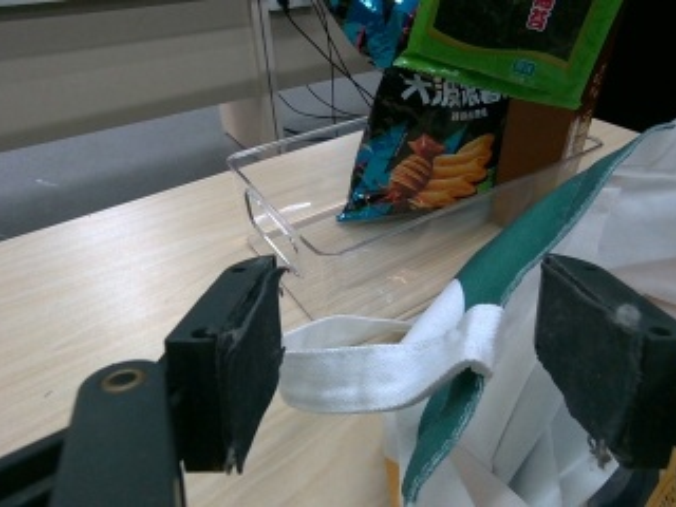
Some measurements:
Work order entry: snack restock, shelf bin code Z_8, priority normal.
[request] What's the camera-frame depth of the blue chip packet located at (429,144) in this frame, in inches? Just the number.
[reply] 13.5
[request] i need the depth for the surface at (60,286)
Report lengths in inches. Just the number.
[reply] 14.3
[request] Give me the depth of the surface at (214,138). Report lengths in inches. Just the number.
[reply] 83.3
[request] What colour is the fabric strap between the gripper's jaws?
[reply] The strap is white.
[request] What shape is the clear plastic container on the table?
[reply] It is a rectangular, open-topped tray.
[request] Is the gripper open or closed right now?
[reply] The gripper is open, with a wide gap between its jaws.
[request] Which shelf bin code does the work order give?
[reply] Bin code Z_8
